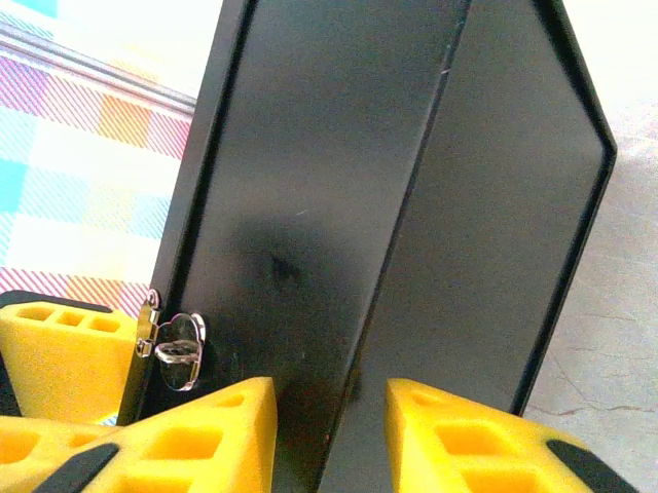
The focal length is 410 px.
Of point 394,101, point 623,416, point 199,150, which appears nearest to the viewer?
point 394,101

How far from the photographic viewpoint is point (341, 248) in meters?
0.089

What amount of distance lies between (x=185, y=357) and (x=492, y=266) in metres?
0.107

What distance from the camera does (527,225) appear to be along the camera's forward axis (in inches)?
6.07

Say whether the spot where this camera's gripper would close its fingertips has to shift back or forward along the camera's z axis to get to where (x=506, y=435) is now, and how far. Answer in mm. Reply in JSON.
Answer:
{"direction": "back", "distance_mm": 28}

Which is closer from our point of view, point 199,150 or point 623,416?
point 199,150

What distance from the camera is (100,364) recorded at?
14.6 centimetres

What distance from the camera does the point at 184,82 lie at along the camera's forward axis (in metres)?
0.789

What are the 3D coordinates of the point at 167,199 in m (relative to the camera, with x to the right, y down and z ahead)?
(-0.315, -0.097, 0.808)

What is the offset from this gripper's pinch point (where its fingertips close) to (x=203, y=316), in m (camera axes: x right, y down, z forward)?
(-0.038, -0.014, 0.029)

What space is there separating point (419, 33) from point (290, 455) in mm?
94

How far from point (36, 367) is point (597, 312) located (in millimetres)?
239

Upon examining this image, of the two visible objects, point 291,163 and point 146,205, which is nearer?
point 291,163

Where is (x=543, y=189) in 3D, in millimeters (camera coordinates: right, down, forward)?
(84, -22, 153)

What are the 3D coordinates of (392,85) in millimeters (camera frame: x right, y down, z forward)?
(14, -35, 86)

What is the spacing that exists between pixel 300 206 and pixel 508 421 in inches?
2.47

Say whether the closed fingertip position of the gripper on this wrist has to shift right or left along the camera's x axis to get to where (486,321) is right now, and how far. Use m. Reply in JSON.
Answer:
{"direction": "right", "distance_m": 0.059}

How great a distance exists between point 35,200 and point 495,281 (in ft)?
2.499

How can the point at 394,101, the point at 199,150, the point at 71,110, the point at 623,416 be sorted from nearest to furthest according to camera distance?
1. the point at 394,101
2. the point at 199,150
3. the point at 623,416
4. the point at 71,110

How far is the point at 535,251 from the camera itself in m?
0.166

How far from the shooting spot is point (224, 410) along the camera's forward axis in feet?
0.245

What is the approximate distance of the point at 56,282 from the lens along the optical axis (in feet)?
2.209

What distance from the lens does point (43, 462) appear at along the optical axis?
3.51 inches

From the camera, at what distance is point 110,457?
60mm

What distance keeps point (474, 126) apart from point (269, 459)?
0.313 ft

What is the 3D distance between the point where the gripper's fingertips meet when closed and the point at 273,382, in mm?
14
